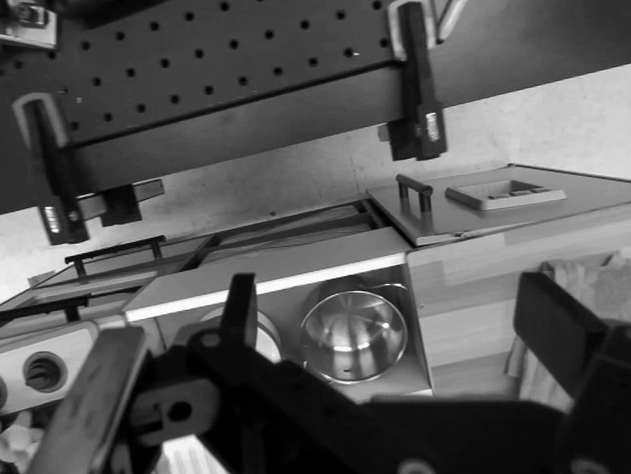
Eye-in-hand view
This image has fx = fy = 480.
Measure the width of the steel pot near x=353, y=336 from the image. I'd estimate 13.2 cm.
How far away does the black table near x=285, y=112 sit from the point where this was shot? Close to 37.4 cm.
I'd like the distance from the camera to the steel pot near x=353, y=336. The depth is 62.1 cm.
